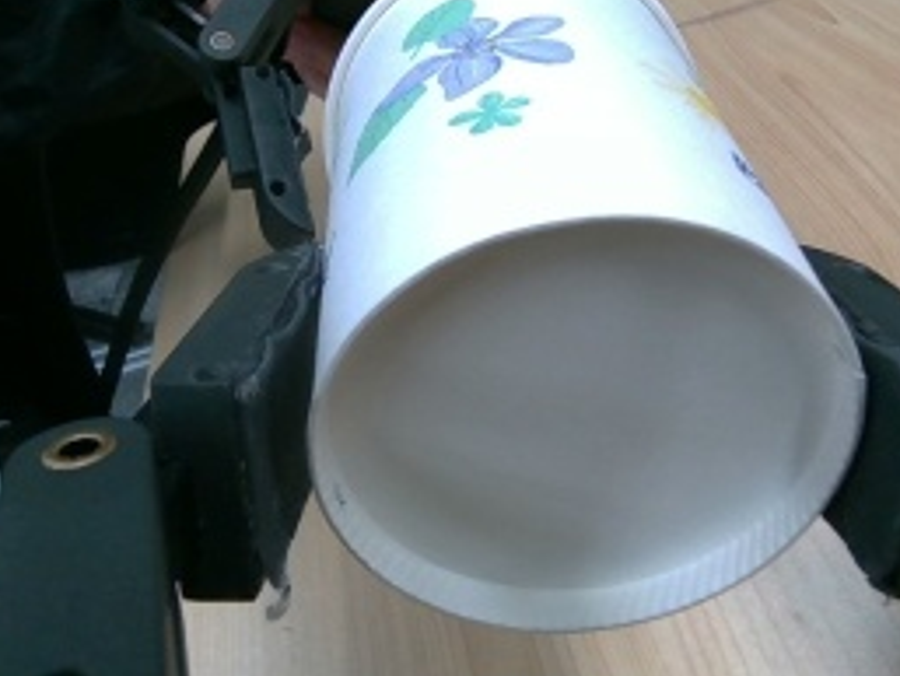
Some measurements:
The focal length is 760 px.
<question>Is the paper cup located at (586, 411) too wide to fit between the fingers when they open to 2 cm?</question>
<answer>Yep</answer>
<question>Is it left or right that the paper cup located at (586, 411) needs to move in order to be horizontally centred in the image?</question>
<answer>Left</answer>
